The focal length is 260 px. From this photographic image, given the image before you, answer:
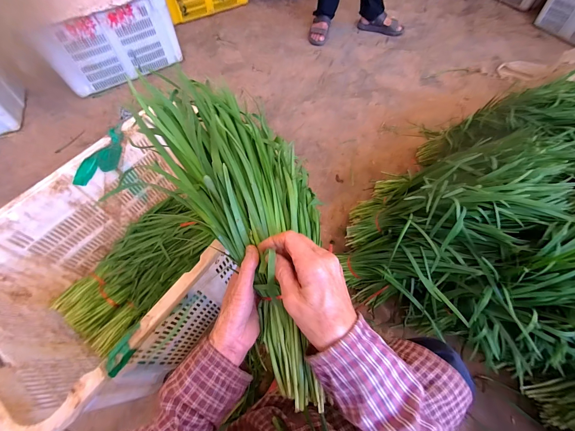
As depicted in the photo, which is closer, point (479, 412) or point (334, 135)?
point (479, 412)

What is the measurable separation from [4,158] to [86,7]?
72.9cm

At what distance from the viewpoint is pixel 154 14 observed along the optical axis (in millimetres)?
1233

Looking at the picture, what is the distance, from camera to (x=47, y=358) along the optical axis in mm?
549

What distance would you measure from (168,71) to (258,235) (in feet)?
4.94

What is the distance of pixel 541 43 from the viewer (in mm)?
1391

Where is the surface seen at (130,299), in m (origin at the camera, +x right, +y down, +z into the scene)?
(-0.433, 0.232, 0.724)

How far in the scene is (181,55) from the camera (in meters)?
1.45

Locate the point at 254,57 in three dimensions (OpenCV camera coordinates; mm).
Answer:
(-183, -886, 1472)

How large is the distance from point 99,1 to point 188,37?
64.3cm

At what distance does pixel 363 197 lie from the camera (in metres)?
0.97

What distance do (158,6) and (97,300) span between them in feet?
4.30

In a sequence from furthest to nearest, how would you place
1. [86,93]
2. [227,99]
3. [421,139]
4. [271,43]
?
[271,43]
[86,93]
[421,139]
[227,99]

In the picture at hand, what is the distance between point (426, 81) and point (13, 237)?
1642 mm

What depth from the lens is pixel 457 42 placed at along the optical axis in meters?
1.42

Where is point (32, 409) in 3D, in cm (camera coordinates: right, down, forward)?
(-39.9, 30.3, 41.1)

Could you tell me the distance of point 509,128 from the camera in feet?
2.37

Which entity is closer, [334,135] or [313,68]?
[334,135]

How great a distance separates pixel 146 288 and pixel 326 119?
0.97m

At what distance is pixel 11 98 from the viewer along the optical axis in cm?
129.1

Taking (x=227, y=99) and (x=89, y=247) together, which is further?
(x=89, y=247)

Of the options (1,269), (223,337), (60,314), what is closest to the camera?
(223,337)

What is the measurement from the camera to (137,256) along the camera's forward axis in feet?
2.46
